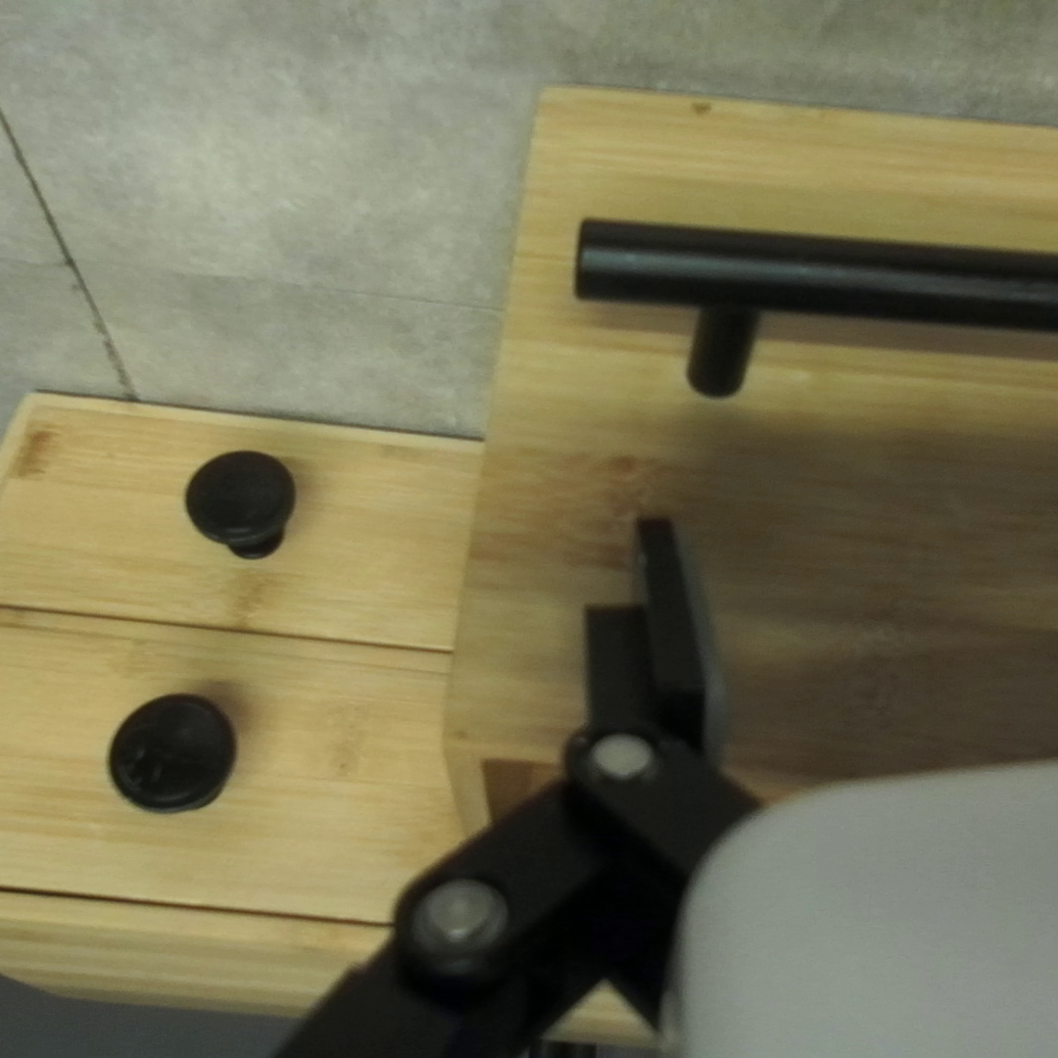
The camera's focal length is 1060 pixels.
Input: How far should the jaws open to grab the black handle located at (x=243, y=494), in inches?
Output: ~1.2 inches
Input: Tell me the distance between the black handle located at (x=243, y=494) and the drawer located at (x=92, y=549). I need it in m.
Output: ~0.054 meters
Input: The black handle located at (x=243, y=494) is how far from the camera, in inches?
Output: ~12.0 inches
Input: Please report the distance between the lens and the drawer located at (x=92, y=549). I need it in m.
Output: ~0.318 meters
